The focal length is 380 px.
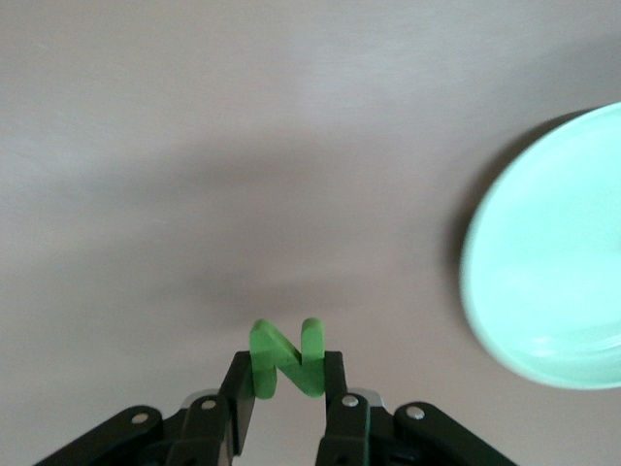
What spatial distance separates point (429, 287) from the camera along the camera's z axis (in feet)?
0.91

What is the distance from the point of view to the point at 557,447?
12.55 inches

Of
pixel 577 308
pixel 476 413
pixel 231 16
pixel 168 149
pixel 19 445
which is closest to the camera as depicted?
pixel 231 16

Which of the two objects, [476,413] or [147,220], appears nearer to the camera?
[147,220]

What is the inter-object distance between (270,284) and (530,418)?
0.24 metres

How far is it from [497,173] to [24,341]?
37.8 cm

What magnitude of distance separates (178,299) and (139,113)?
0.14 metres

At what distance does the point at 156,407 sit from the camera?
315 mm

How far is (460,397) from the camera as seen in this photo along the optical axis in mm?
305

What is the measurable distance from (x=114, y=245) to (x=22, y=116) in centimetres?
10.1

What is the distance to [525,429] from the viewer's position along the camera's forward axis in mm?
314

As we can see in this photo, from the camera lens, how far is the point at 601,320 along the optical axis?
27.4 cm

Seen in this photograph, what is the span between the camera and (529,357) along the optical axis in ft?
0.89

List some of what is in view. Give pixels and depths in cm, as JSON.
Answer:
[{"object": "pale green plate", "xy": [553, 263], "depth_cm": 26.5}]

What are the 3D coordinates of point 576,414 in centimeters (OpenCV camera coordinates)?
(21.9, 14.9, 30.8)

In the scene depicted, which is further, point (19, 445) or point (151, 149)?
point (19, 445)

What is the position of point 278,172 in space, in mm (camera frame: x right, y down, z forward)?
(-23, -42, 252)

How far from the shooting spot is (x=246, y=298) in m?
0.28
